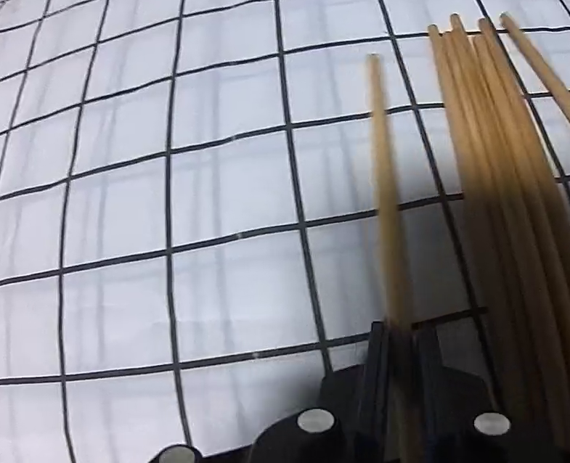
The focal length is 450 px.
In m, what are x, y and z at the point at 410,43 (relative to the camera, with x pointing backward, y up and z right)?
(-0.168, 0.079, 0.049)

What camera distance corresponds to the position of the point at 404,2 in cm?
17.9

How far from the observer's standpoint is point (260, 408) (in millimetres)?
125

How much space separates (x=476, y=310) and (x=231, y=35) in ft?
0.50

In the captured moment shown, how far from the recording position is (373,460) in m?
0.07

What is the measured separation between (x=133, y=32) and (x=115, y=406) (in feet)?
0.55

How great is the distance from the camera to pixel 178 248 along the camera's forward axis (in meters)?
0.15

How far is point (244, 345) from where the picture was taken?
13.3 centimetres

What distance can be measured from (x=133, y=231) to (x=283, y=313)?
0.206ft

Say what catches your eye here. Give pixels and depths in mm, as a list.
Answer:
- checked cloth (149, 116): 174 mm
- single chopstick (385, 189): 145 mm

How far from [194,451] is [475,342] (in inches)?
3.44

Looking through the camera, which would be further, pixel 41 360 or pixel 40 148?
pixel 40 148

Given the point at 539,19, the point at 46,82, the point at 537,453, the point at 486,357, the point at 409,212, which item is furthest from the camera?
the point at 46,82

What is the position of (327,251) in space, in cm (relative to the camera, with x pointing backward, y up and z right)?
(-14.0, -0.6, 1.3)

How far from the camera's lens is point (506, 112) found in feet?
0.48

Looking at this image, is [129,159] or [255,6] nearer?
[129,159]

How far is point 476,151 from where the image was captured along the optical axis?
142mm

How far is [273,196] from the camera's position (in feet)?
0.49
